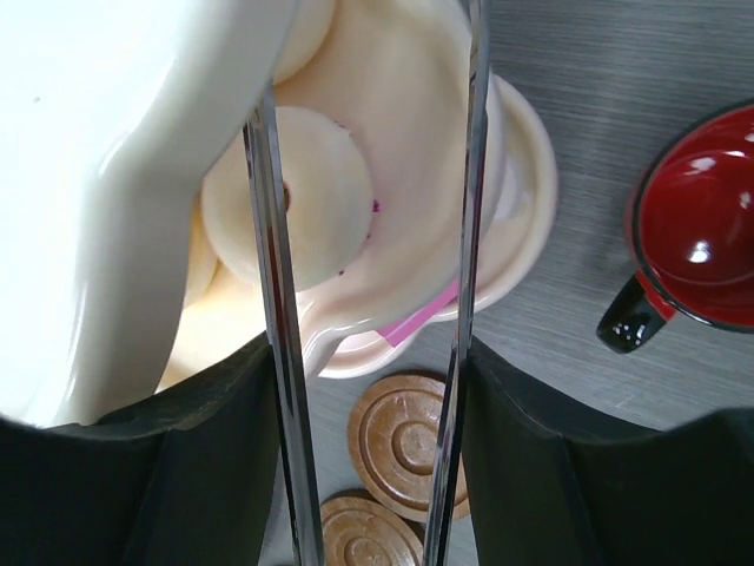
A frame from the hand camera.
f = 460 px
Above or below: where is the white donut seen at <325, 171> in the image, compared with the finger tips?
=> The white donut seen at <325, 171> appears above the finger tips in the image.
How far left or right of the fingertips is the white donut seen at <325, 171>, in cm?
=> 1.5 cm left, approximately.
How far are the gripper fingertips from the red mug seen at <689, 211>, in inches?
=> Estimated at 8.0 in.
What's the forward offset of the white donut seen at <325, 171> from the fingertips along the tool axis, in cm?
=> 4.7 cm or so.
